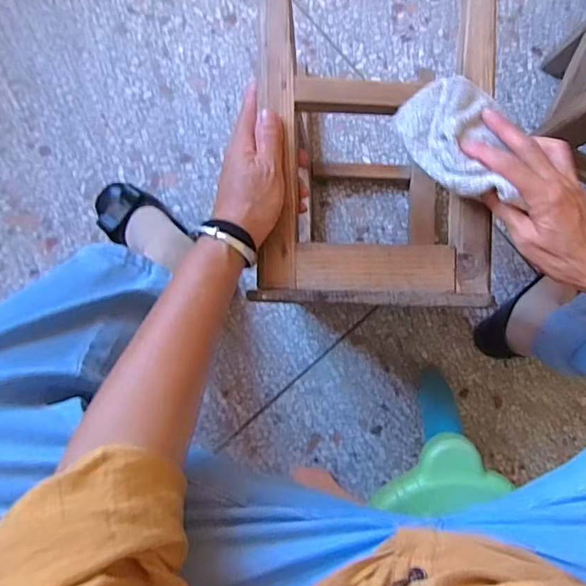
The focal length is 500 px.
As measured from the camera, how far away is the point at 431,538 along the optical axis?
34.5 cm

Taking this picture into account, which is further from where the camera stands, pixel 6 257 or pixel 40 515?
pixel 6 257

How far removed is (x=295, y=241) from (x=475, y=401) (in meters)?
0.445

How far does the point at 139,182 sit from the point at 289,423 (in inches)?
15.86

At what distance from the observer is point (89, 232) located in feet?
2.516

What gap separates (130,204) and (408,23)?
0.491 meters

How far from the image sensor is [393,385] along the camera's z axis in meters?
0.728

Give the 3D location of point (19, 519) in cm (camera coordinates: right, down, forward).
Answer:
(-12.8, 10.7, 29.6)

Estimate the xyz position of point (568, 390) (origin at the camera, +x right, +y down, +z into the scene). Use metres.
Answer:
(0.413, 0.145, 0.704)

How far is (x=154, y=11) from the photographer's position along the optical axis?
75.8cm

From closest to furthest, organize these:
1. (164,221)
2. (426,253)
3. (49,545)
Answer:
(49,545) < (426,253) < (164,221)

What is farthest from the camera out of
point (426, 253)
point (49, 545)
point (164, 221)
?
point (164, 221)

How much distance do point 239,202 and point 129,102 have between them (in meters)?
0.467

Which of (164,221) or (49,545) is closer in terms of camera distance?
(49,545)

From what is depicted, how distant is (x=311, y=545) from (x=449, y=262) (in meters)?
0.232

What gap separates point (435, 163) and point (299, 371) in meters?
0.424

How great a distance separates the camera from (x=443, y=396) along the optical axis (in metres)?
0.678

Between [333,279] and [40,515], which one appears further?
[333,279]

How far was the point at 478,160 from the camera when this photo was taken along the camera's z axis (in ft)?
1.178

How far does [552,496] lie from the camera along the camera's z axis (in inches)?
15.02

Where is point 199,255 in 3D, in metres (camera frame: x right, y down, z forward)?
(-0.063, -0.030, 0.380)

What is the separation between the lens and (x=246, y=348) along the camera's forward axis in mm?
744

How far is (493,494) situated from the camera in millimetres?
492
